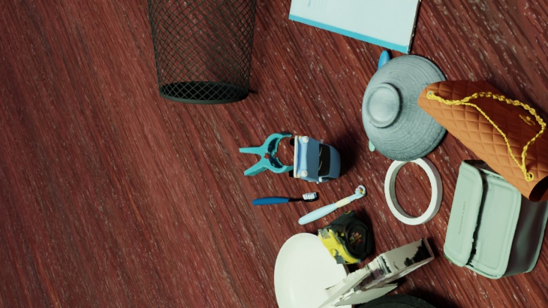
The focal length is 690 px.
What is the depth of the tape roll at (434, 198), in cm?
91.7
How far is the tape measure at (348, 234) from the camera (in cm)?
98.1
